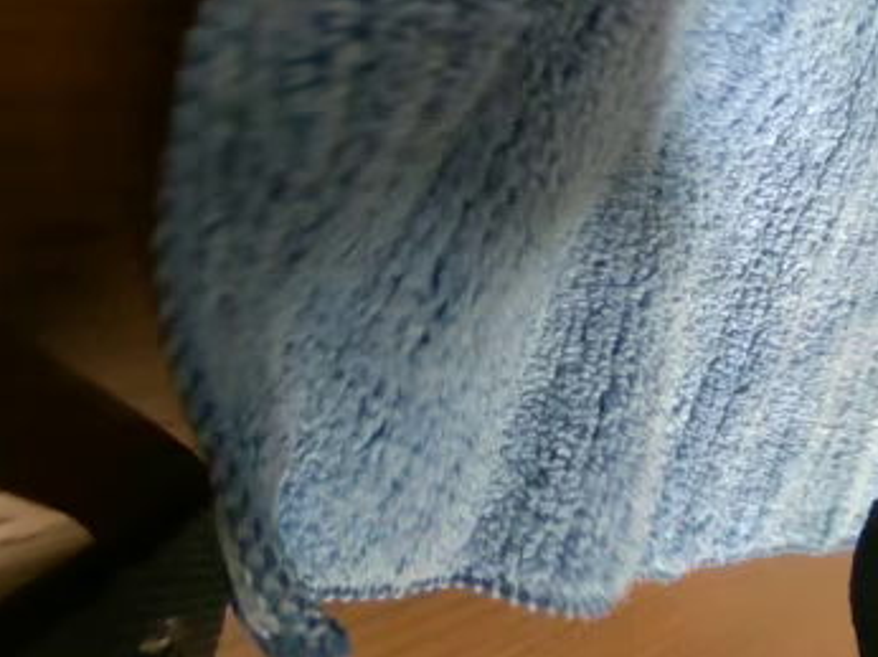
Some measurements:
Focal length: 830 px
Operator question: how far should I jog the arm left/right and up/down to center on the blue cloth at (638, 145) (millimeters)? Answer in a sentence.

For the TCP to aim directly at the blue cloth at (638, 145), the required in-plane correction is 17 mm right and 31 mm up.

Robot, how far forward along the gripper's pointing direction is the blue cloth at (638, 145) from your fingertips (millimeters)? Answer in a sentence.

Looking down the gripper's axis, the fingertips are behind the blue cloth at (638, 145) by 47 mm.

